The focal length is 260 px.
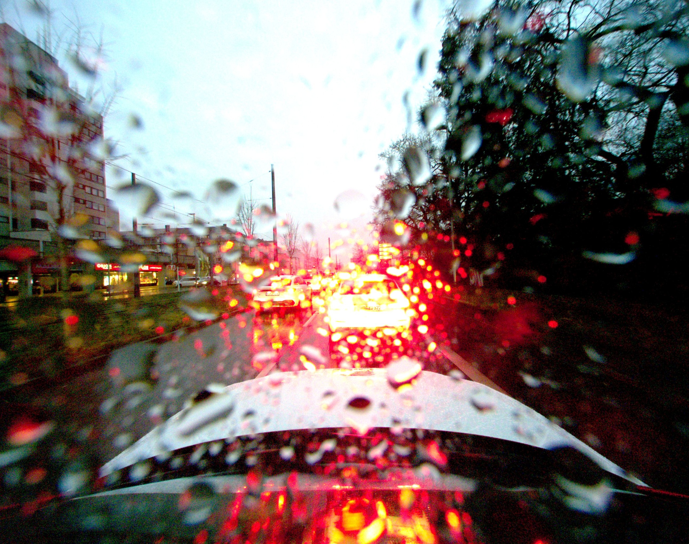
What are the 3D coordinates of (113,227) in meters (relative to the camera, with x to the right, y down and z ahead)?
(-57.03, -10.18, 62.28)

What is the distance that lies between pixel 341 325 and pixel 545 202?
6913mm

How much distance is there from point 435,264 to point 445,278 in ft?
8.04

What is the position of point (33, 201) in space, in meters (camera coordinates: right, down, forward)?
(-47.56, -10.29, 38.79)

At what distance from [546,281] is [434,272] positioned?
11.9 meters

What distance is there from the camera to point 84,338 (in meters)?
5.60

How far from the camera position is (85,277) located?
37.4 metres

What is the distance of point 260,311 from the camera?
9.59 meters

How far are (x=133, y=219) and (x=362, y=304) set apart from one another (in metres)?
23.6

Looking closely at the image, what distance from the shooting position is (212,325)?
788 cm

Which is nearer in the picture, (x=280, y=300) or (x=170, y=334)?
(x=170, y=334)

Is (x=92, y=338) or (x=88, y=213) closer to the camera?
(x=92, y=338)

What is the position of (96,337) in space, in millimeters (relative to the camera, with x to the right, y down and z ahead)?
(-5726, 1500, 5831)

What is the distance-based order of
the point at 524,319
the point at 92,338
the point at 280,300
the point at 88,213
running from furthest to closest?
the point at 88,213
the point at 280,300
the point at 524,319
the point at 92,338

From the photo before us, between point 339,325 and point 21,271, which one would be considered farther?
point 21,271

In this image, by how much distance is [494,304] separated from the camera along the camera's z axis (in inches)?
331

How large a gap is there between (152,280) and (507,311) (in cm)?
6789

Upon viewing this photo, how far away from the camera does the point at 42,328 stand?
738 cm

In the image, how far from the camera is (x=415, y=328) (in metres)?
5.18

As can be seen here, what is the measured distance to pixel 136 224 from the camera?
807 inches

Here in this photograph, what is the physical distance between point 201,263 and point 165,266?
10856 millimetres

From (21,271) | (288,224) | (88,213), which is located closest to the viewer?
(288,224)

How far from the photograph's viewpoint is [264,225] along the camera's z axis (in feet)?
51.4
